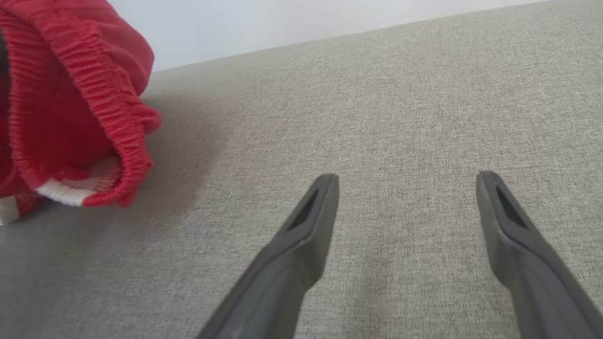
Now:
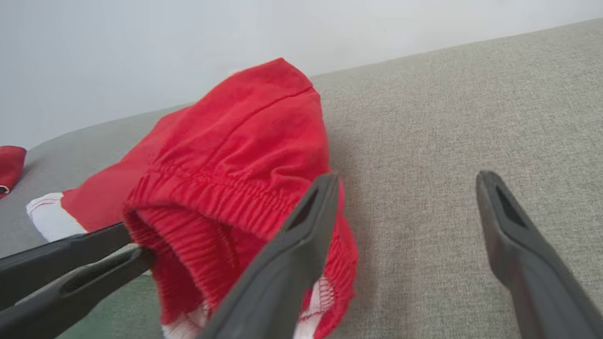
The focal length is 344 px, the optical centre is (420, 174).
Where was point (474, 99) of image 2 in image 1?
[489, 72]
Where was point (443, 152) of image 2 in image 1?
[450, 135]
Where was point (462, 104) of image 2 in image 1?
[474, 77]
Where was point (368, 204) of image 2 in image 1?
[358, 196]
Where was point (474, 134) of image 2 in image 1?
[488, 114]
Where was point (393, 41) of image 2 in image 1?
[395, 8]
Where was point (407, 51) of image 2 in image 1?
[410, 19]
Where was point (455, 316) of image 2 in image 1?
out of view
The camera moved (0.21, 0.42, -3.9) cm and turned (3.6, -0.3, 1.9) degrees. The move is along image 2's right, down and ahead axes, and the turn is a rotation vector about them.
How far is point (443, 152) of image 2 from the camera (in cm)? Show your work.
In image 1: (450, 135)
Lens distortion: small
Corrected for the turn = (450, 135) rotated by (-3.6, 0.3, -1.9) degrees = (451, 156)
Shift in x = 451 - 443 = 8 px, too small to triangulate
Depth by eye: about 22.6 cm
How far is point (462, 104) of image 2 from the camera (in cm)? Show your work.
In image 1: (474, 77)
Lens distortion: small
Corrected for the turn = (474, 77) rotated by (-3.6, 0.3, -1.9) degrees = (472, 98)
Shift in x = 472 - 462 = 10 px
Pixels from centre = 472 - 420 = 52 px
Depth = (focal length * move right - pixels from centre * move ahead) / shift = (344 * 0.21 - 52 * (-3.9)) / 10 = (72.24 - (-202.8)) / 10 = 275.04 / 10 = 27.5 cm
